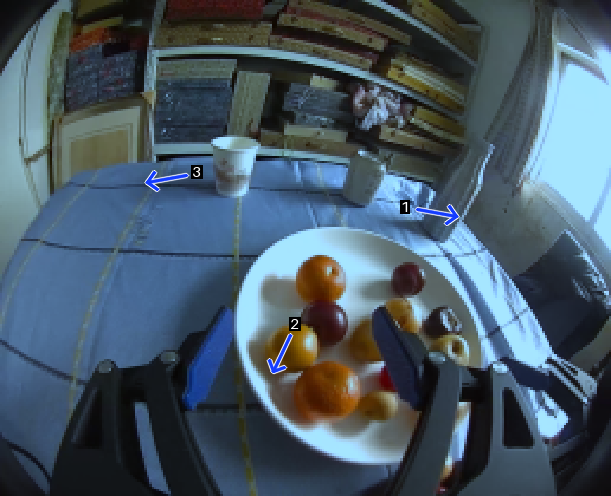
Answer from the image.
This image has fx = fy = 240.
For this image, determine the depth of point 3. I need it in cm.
Approximately 33.3 centimetres.

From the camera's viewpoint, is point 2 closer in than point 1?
yes

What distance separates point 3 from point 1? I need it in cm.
About 55.3 centimetres.

